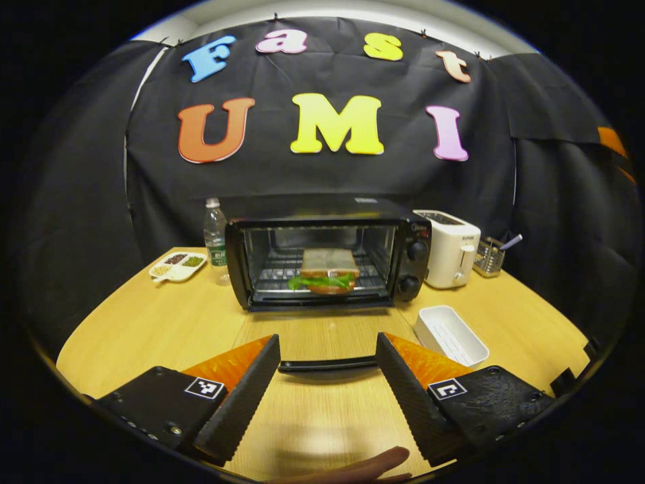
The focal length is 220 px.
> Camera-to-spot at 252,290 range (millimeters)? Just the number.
366
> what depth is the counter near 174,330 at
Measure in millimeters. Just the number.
296
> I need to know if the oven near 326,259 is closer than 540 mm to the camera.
Yes.
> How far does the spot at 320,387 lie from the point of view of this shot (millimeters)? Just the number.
219
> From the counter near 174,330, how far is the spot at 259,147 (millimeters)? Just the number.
683
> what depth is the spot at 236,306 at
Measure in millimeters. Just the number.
392
